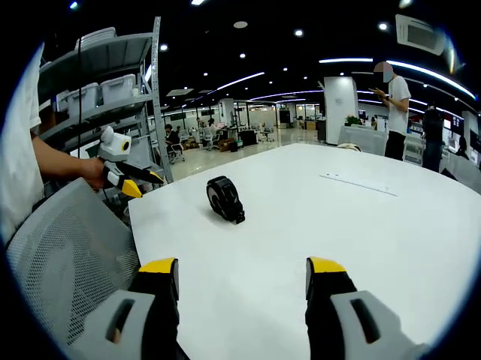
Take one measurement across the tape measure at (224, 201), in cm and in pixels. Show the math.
Actual span ~ 9.9 cm
Edge pixels: (216, 178), (232, 221)
Apparent span = sqrt((232 - 216)**2 + (221 - 178)**2) = 46 px
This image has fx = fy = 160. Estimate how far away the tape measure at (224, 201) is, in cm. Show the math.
Depth = focal length * actual span / apparent span = 160 * 9.9 / 46 = 34.4 cm
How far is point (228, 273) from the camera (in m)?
0.21
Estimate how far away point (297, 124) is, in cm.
544.1
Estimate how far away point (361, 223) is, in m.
0.26
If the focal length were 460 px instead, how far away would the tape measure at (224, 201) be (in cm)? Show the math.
Depth = focal length * actual span / apparent span = 460 * 9.9 / 46 = 99.0 cm
